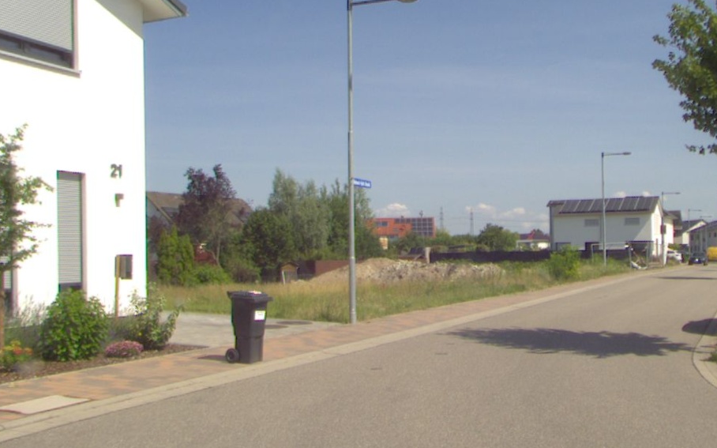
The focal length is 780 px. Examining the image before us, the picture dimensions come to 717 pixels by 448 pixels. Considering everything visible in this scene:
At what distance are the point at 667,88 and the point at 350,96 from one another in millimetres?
6410

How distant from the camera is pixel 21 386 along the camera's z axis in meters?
8.82

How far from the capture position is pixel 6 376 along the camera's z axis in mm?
9459

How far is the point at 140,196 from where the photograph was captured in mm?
14555

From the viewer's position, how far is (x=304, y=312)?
1708cm

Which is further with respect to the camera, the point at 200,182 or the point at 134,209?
the point at 200,182

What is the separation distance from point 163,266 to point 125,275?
41.4 m

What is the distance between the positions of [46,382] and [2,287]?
6.00 ft

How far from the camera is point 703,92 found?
11370 mm

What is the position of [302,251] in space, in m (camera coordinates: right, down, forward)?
(-5.10, 2.51, 71.88)

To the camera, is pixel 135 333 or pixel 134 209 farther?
pixel 134 209

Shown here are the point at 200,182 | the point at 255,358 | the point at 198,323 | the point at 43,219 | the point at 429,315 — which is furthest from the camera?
the point at 200,182

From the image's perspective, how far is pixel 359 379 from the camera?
944 cm

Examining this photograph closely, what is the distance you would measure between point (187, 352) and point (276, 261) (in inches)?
2055

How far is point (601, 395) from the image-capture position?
8.41m

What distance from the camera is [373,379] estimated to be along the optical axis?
950 centimetres

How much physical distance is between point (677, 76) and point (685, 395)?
529 cm

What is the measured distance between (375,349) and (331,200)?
65.4 metres

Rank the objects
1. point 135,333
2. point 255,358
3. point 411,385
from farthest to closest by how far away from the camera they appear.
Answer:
point 135,333, point 255,358, point 411,385

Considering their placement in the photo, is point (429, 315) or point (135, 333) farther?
point (429, 315)

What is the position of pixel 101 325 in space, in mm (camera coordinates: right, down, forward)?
(-3519, 1357, 10964)

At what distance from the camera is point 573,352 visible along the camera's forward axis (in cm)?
1203

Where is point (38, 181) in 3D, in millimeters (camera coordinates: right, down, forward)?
(-4121, -523, 10428)
